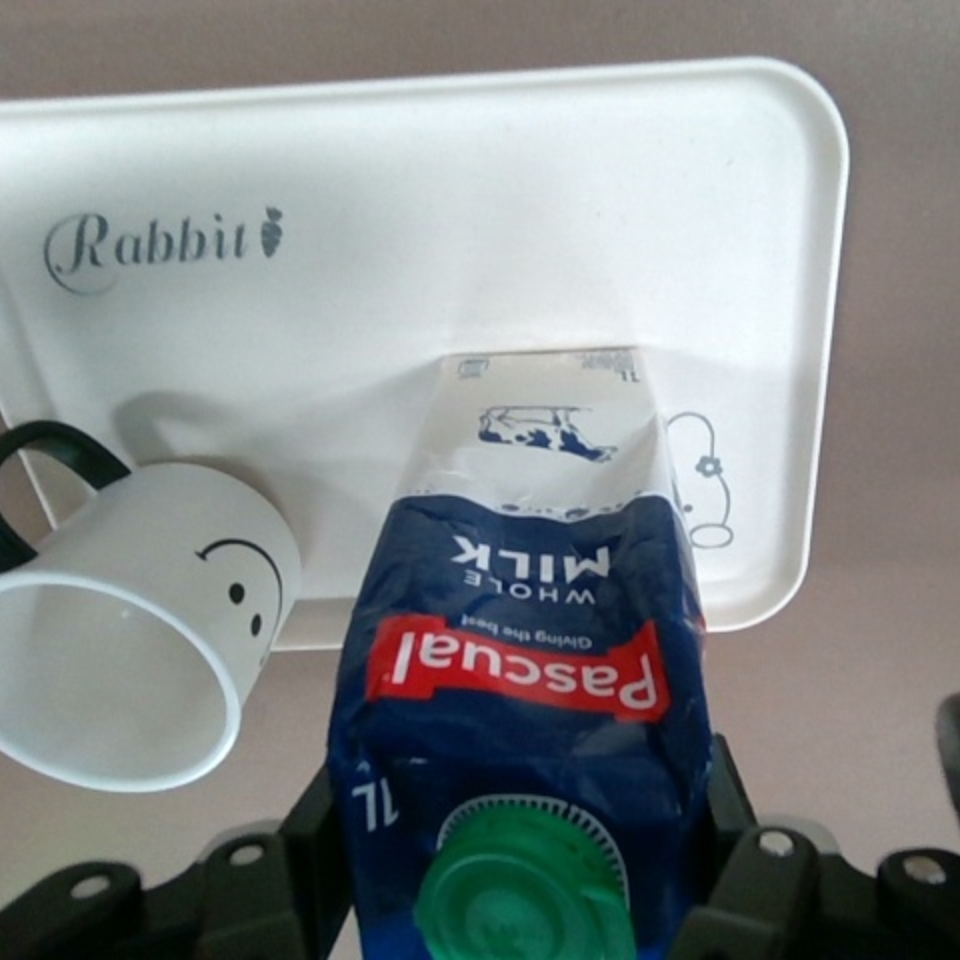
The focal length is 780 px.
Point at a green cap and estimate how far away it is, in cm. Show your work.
Position in the image: (523, 897)
Edges: (425, 879), (621, 879)
Apparent size = 621 - 425 = 196 px
Real size ~ 2.7 cm
Depth = focal length * real size / apparent size = 780 * 2.7 / 196 = 10.7 cm
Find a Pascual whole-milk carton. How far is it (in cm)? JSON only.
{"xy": [519, 679], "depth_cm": 11.7}
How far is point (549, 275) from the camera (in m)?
0.272
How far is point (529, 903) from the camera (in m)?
0.103
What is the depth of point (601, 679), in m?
0.119
